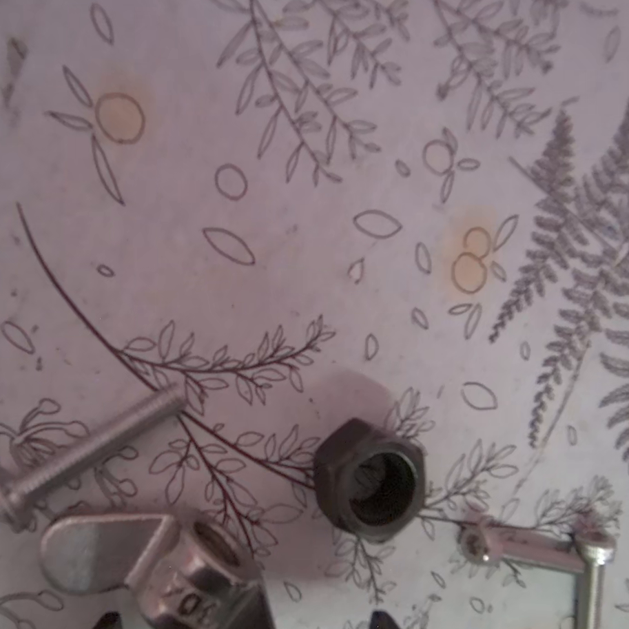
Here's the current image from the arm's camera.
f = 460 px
Leave the leftmost of the two items and take the other. Which one gets taken, the black hex nut located at x=369, y=473 or the silver screw located at x=15, y=493?
the black hex nut
In 'from the camera, the silver screw located at x=15, y=493 is on the ___ of the black hex nut located at x=369, y=473', which option is correct, right or left?
left
